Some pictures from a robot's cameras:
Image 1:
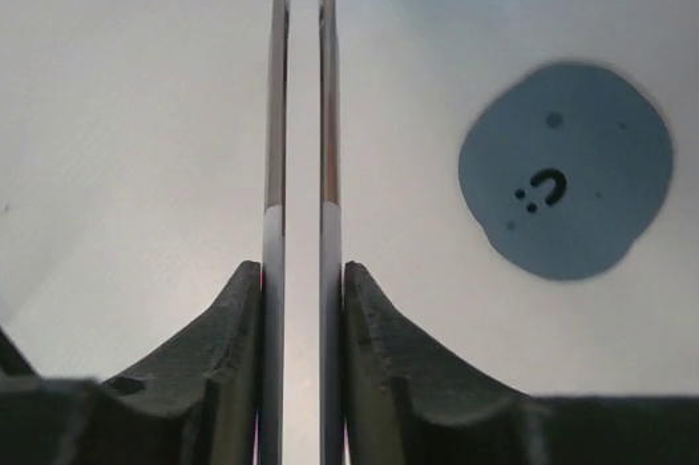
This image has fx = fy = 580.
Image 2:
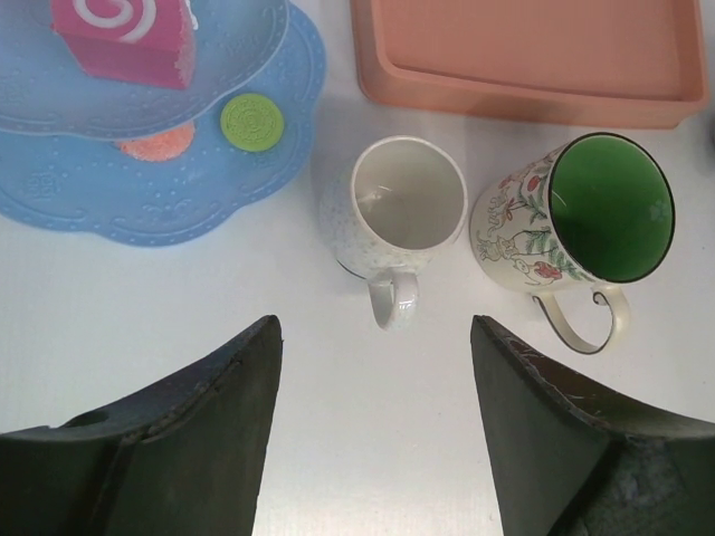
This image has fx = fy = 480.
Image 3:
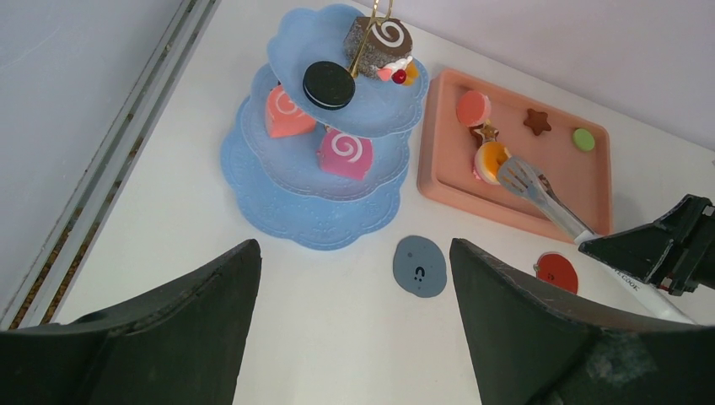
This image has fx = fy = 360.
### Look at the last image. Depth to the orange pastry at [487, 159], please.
555 mm.

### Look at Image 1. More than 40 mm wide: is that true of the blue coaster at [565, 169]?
Yes.

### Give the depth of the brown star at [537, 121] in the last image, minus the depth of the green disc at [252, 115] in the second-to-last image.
285 mm.

